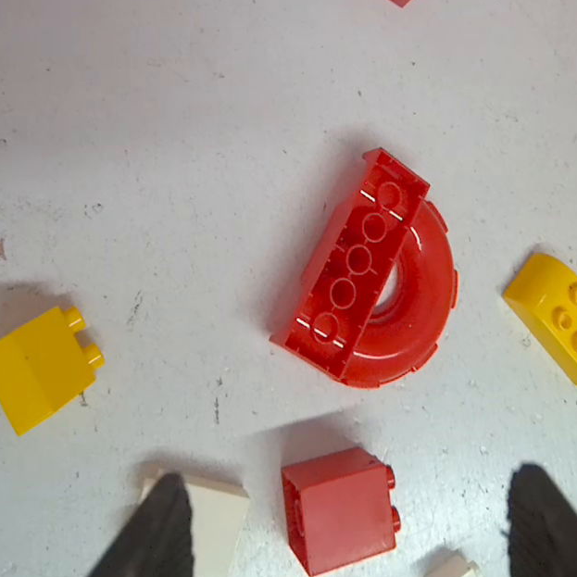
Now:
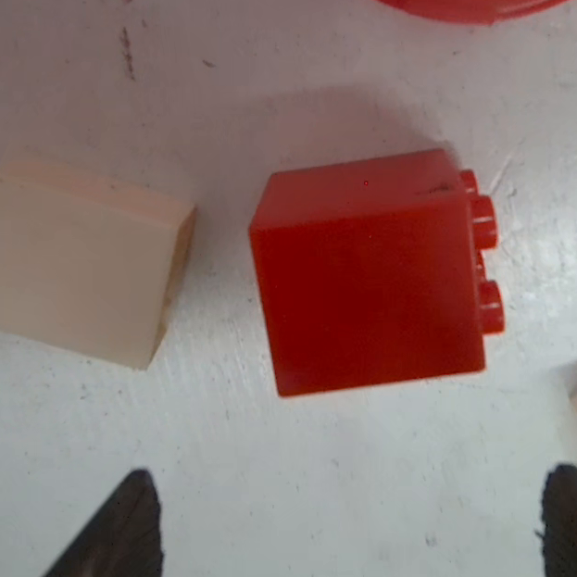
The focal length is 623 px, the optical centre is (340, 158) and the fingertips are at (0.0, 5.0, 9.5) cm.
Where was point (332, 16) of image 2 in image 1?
[310, 387]
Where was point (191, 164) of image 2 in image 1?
[241, 464]
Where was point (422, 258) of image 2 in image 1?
[366, 494]
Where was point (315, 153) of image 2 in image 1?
[303, 451]
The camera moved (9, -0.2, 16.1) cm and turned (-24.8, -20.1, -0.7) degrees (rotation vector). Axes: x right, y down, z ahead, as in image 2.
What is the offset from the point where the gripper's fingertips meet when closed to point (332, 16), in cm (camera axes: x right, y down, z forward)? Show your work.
In image 1: (310, 387)
Lens distortion: small
Without the rotation = (310, 387) rotated by (24.8, 20.1, 0.7) degrees = (532, 110)
Parallax in x = 532 - 332 = 200 px
Pixels from centre = 532 - 340 = 192 px
Depth = (focal length * move right - pixels from centre * move ahead) / parallax = (623 * 9 - 192 * 16.1) / 200 = (5607 - 3091.2) / 200 = 2515.8 / 200 = 12.6 cm
Right of the camera ≈ -0.2 cm
Down from the camera ≈ -2.7 cm
Offset = (right, down, depth) - fingertips = (-0.2, -2.7, 12.6) - (0.0, 5.0, 9.5) = (-0.2, -7.7, 3.1) cm
Would closing now pinch that exact spot? no
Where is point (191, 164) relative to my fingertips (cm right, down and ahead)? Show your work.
In image 1: (241, 464)
Lens distortion: small
Without the rotation = (241, 464) rotated by (24.8, 20.1, 0.7) degrees = (462, 172)
Parallax in x = 462 - 191 = 271 px
Pixels from centre = 462 - 340 = 122 px
Depth = (focal length * move right - pixels from centre * move ahead) / parallax = (623 * 9 - 122 * 16.1) / 271 = (5607 - 1964.2) / 271 = 3642.8 / 271 = 13.4 cm
Right of the camera = (x - centre x) * depth / focal length = (191 - 340) * 13.4 / 623 = -3.2 cm
Down from the camera = (y - centre y) * depth / focal length = (164 - 158) * 13.4 / 623 = 0.1 cm
Offset = (right, down, depth) - fingertips = (-3.2, 0.1, 13.4) - (0.0, 5.0, 9.5) = (-3.2, -4.9, 3.9) cm
Would closing now pinch that exact spot? no
